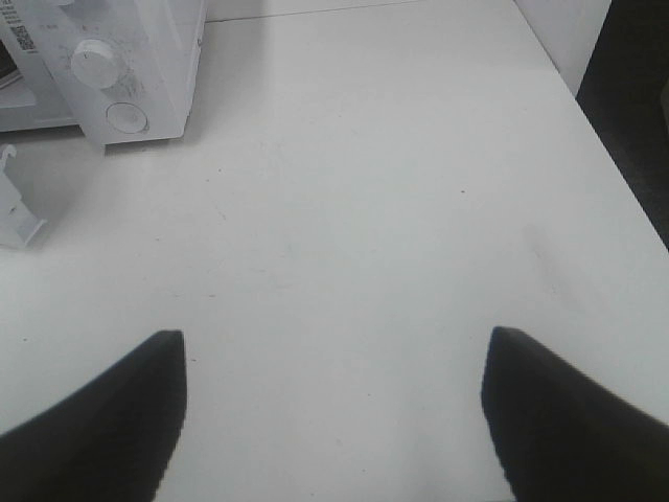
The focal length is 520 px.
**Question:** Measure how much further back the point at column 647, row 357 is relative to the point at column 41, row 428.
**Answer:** The point at column 647, row 357 is 28.3 cm farther back.

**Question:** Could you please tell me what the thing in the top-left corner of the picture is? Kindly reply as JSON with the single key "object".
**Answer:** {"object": "a pale box-like device with round features on its front"}

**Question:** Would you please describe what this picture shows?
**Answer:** A mostly bare, pale surface is seen from above, with a light-coloured device at the top left, a small pale item at the left edge, and two dark, blurry gripper fingers at the bottom.

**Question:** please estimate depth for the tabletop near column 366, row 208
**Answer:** It's 46.3 cm away.

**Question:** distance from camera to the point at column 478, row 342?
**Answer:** It's 37.4 cm away.

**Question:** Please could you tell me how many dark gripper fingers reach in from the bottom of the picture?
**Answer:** Two gripper fingers.

